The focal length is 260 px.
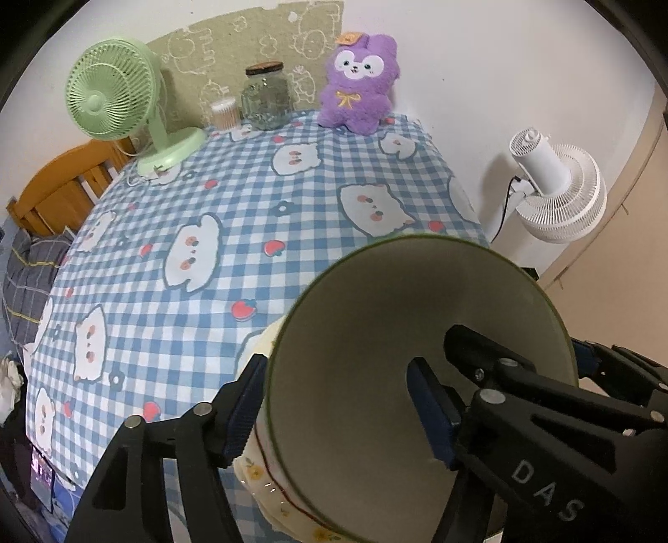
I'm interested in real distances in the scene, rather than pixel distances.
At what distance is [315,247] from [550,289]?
124.9 cm

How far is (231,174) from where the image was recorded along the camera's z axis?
13.47 inches

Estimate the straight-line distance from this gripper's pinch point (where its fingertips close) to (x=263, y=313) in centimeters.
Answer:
12.0

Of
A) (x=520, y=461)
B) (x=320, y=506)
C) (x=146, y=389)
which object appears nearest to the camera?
(x=520, y=461)

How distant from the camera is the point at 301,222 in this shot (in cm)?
28.6

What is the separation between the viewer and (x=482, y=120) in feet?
1.504

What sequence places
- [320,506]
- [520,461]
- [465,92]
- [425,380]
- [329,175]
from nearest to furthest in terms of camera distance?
[520,461] < [320,506] < [425,380] < [329,175] < [465,92]

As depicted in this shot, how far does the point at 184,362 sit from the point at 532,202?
2.373ft

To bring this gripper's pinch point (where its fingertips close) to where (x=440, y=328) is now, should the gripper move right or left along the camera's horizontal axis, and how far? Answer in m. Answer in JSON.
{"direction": "right", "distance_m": 0.049}

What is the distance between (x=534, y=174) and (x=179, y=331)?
2.246ft

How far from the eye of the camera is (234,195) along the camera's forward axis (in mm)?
315

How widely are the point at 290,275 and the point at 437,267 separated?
17.0 centimetres

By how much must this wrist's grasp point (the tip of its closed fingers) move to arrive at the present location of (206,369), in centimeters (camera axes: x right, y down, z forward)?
(-11.5, 3.4, 6.9)

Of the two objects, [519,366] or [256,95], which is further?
[256,95]

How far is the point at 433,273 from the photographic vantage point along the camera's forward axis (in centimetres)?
10.6

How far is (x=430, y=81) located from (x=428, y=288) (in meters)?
0.565

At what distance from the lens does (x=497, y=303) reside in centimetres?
10.1

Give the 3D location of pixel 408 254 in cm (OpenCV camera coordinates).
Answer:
(3.0, -1.6, 10.4)

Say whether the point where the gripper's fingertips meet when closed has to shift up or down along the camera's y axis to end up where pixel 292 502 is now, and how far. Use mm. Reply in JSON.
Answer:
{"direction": "down", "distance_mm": 91}

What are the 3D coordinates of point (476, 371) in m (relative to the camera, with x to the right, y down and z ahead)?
(0.050, 0.028, 0.079)

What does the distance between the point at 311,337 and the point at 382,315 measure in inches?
1.32

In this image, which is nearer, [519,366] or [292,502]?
[519,366]

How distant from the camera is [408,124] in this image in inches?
17.23

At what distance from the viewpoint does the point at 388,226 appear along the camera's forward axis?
0.285 m

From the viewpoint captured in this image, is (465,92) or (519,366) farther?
(465,92)

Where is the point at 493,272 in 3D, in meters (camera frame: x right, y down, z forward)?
(0.070, -0.009, 0.100)

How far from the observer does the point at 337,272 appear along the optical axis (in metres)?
0.098
